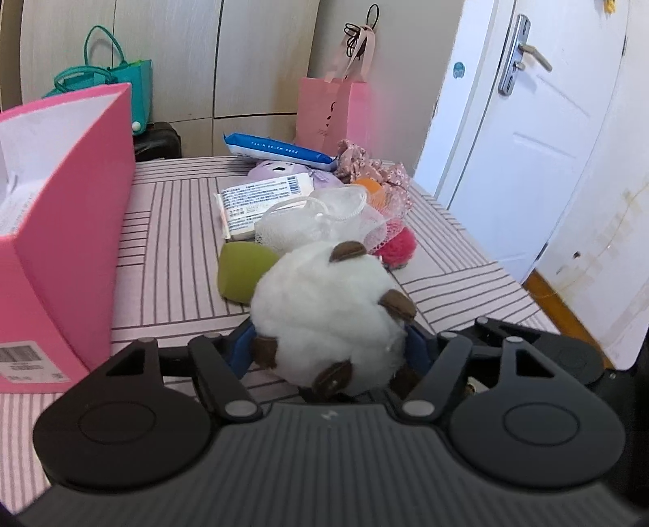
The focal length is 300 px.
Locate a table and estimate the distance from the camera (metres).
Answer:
(182, 226), 0.250 metres

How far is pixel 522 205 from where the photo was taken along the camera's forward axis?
0.886m

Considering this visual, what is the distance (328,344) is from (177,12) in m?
1.037

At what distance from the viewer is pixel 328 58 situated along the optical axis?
2.943 feet

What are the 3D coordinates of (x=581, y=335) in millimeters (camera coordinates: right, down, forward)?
(1262, 422, 1061)

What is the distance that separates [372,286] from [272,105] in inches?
42.70

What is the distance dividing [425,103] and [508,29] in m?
0.298

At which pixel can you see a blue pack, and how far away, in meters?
(276,147), 0.300 meters

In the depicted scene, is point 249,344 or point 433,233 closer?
point 249,344

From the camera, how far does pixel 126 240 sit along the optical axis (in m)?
0.221

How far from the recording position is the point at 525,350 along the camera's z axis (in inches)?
3.11

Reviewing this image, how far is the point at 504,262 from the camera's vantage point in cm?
110.7

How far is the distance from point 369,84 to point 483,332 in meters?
0.760

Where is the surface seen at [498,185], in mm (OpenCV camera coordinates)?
(501, -191, 773)

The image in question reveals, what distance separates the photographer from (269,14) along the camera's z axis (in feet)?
2.575

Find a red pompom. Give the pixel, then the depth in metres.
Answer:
[400,249], 0.239 metres

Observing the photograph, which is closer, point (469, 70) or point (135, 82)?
point (469, 70)

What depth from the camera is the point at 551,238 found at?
3.819ft

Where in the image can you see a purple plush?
[280, 170]

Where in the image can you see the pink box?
[61, 226]

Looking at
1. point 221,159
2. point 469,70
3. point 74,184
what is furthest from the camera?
point 469,70

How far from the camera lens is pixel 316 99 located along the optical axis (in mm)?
832

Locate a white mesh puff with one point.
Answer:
(316, 223)
